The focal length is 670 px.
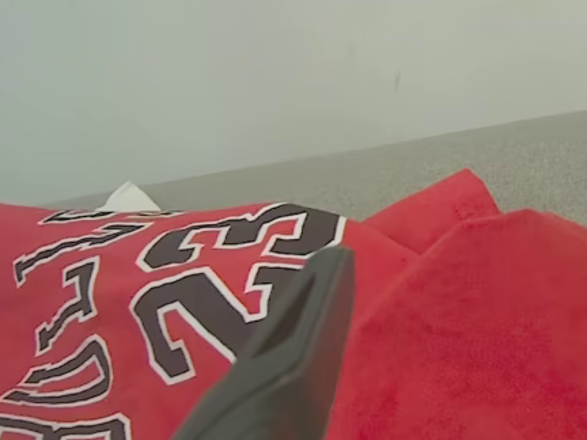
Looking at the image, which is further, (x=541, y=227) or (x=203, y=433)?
(x=541, y=227)

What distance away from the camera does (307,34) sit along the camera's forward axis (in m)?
0.635

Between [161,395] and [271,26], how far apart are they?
44.7 cm

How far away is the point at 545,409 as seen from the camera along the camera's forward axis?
6.63 inches

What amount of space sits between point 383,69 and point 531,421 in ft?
1.637

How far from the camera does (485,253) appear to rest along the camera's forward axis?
18.8 centimetres

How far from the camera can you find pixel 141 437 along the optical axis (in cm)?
26.1

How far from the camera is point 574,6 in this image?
21.43 inches

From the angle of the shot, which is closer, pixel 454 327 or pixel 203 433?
pixel 203 433

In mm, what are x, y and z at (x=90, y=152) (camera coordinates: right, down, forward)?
(-192, -67, 765)

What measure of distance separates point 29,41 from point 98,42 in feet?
0.222

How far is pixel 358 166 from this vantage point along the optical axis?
1.471 feet

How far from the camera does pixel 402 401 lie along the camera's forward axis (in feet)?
0.624

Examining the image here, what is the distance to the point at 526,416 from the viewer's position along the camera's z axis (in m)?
0.170

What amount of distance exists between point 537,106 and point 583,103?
0.143ft

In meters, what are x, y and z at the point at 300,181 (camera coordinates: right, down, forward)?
(0.007, -0.025, 0.448)

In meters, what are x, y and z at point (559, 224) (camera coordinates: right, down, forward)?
(0.079, 0.001, 0.188)

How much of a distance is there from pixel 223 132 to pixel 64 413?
44.5 cm

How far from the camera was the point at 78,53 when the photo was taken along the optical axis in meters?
0.717

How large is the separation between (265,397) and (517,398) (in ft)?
0.373
